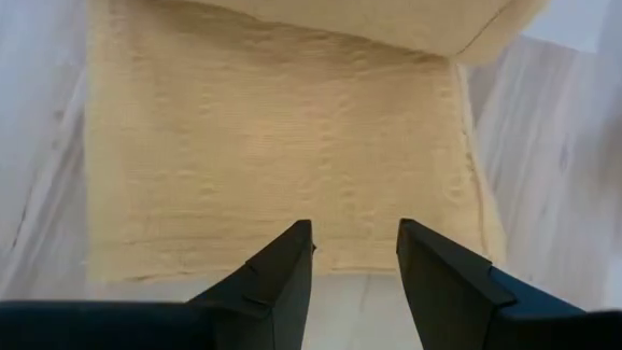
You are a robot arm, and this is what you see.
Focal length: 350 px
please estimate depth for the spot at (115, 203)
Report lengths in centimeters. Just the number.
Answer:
17.1
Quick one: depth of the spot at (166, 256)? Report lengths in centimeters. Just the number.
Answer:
17.0
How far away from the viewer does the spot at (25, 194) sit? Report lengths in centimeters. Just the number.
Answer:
17.5
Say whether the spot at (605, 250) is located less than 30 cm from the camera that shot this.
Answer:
Yes
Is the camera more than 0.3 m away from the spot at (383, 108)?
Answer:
No
